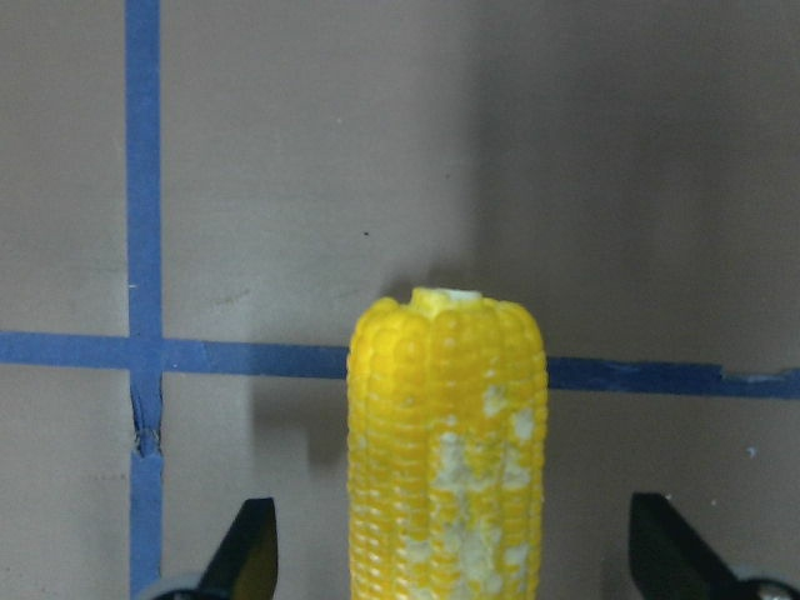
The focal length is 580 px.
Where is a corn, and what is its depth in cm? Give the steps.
Position in the image: (448, 375)
Opposite edges: (348, 443), (543, 443)
Size in pixels = 543 - 348 = 195 px
Real size ~ 4.8 cm
Distance from the camera = focal length * real size / size in pixels = 580 * 4.8 / 195 = 14.3 cm
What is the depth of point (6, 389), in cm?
17.7
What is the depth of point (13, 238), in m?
0.172
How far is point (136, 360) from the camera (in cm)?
17.6
